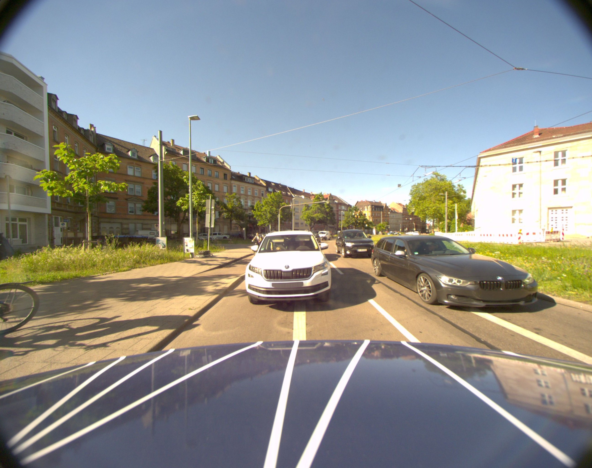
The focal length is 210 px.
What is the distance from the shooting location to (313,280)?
4.23 meters

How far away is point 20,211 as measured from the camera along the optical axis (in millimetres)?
20546

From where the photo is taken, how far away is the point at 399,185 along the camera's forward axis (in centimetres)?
1966

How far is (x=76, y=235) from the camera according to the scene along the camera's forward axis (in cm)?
2898

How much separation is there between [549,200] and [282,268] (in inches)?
1568

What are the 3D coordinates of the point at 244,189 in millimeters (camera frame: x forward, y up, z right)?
(59948, 13463, -15105)

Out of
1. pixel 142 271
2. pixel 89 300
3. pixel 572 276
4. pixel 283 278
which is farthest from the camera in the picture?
pixel 142 271

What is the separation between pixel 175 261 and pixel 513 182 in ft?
135

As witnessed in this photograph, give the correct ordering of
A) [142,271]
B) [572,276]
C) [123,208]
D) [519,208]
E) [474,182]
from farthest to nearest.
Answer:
[474,182] > [123,208] > [519,208] > [142,271] > [572,276]

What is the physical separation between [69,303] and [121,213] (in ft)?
141

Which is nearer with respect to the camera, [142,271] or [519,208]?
[142,271]

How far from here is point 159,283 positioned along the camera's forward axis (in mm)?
6914

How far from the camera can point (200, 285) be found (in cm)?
668

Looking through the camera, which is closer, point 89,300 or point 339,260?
point 89,300

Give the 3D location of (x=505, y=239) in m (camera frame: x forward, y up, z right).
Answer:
(19.23, -0.26, 19.28)

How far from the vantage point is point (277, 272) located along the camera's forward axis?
4032 mm

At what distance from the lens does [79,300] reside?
16.5 feet

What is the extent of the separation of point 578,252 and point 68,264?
2035cm

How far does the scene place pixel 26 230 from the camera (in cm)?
2324

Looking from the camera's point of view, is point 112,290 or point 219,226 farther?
point 219,226

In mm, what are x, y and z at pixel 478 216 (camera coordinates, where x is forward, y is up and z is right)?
(39627, 3677, 34477)

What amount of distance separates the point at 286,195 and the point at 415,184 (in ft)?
133

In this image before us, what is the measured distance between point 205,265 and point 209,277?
3.10 meters
